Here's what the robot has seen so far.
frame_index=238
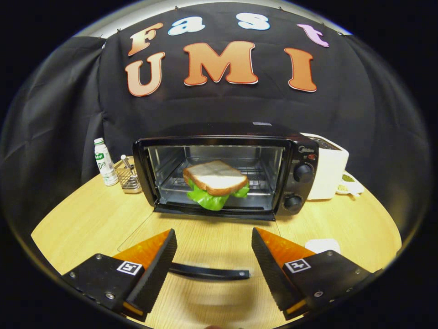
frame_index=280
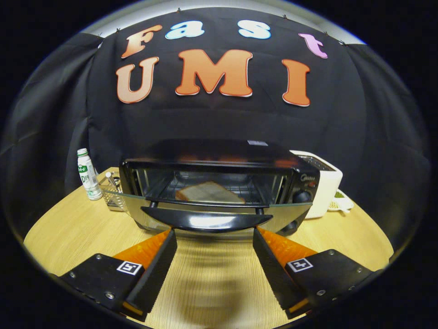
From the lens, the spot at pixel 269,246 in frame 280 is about 0.100m away.
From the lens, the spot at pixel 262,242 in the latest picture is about 0.109m away.
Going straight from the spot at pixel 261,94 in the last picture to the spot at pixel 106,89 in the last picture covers 0.847m.
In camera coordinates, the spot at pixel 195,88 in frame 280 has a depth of 0.573m.
